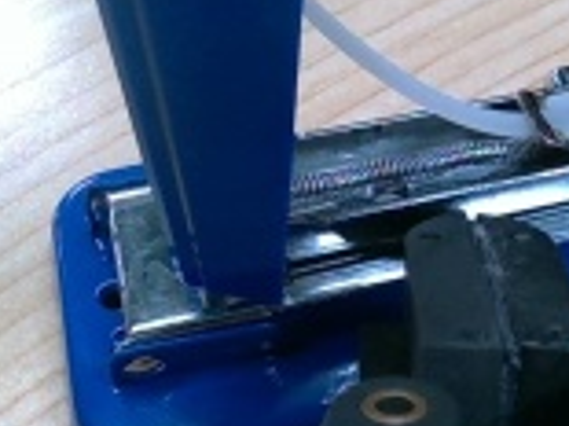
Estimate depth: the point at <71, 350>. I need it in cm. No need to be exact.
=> Around 11 centimetres.
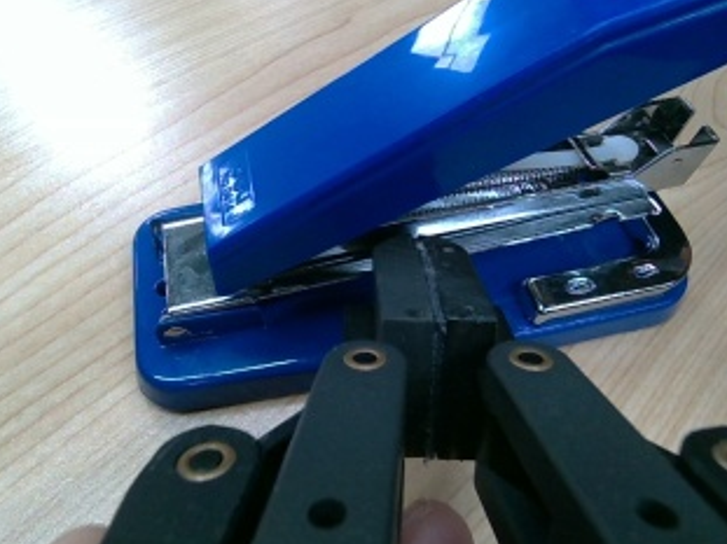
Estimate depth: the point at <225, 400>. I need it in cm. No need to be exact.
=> Around 11 centimetres.
